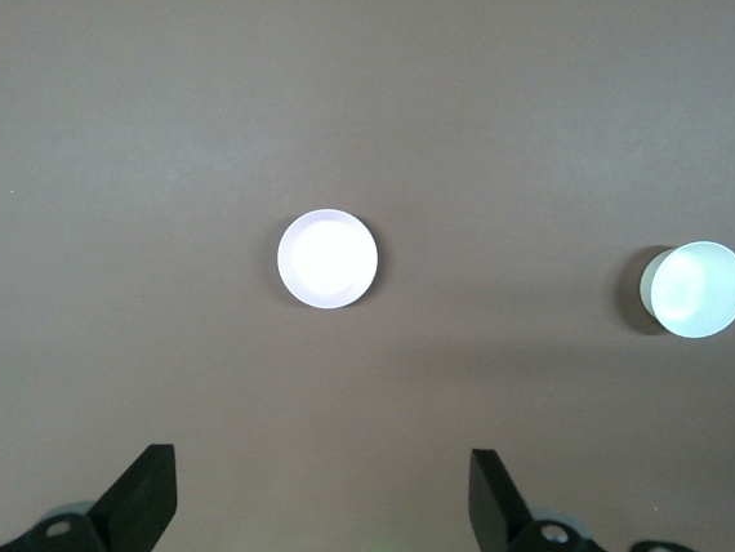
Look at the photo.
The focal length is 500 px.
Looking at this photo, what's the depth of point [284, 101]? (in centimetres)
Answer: 62.5 cm
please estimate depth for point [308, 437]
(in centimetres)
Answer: 67.6 cm
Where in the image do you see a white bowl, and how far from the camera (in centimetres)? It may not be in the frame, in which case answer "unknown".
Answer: [700, 292], 64.2 cm
